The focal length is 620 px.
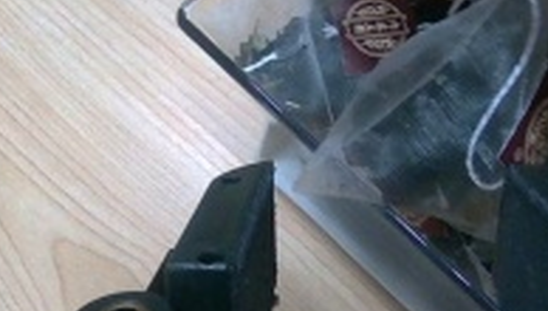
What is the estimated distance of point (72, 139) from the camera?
0.713 ft

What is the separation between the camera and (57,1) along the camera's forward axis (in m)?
0.267

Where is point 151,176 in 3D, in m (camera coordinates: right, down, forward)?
(-0.040, 0.007, 0.209)

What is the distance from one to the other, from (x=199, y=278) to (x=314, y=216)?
0.413 ft

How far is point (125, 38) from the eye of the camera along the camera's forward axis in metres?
0.253

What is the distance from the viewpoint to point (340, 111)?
139mm

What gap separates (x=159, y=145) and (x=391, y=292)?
94mm

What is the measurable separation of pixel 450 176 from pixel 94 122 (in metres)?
0.139

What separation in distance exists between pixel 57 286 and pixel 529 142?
0.444ft

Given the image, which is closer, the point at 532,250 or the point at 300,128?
the point at 532,250

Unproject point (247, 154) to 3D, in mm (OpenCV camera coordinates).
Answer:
(-9, 0, 216)

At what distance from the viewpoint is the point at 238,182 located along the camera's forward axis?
100mm

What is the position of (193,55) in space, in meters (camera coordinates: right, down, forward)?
(-0.031, -0.039, 0.249)

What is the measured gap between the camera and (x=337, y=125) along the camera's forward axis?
13.9cm

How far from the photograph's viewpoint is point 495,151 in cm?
12.4

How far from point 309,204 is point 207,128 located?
0.049 meters

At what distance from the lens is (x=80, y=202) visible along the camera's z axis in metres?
0.201

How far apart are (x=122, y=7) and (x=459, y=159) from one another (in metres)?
0.184

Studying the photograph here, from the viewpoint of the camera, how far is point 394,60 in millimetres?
135
